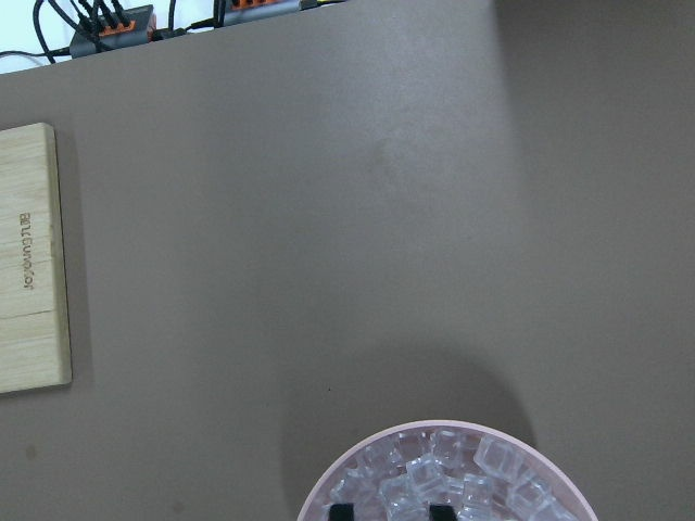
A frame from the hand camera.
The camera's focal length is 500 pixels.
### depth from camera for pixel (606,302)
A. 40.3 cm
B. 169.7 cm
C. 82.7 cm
A

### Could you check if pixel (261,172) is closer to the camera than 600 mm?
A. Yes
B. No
A

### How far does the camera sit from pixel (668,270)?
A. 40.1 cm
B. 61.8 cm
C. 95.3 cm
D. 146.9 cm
A

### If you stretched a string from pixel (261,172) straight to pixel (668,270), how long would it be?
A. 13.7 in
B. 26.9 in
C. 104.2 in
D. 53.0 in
A

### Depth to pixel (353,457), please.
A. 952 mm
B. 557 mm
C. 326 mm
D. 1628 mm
C

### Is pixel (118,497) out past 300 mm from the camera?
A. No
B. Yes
B

